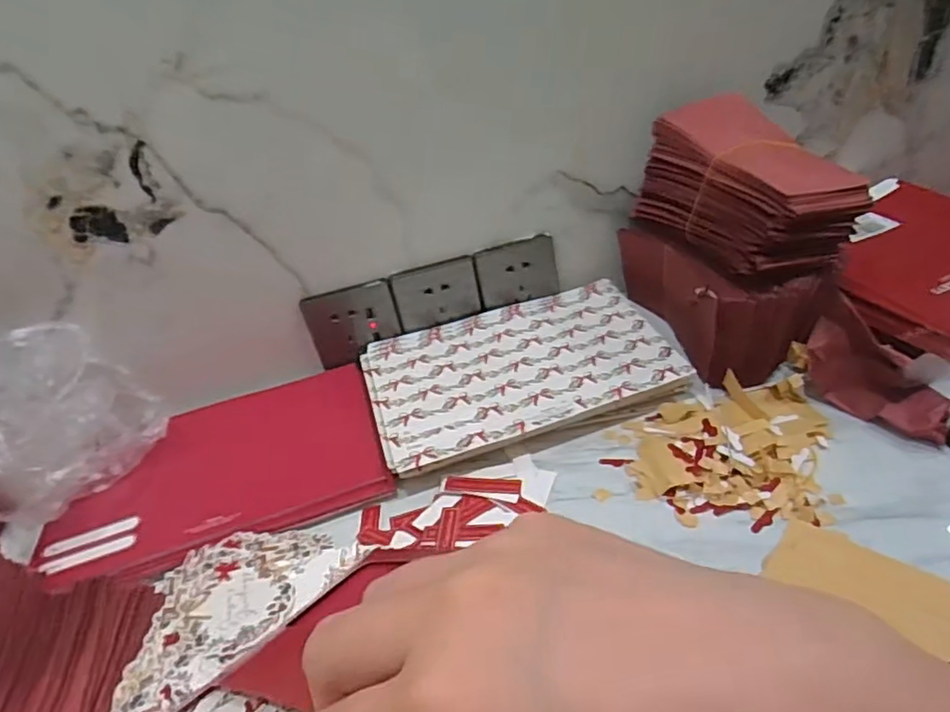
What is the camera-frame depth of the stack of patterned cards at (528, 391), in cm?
58.0
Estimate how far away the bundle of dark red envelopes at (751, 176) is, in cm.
53.8
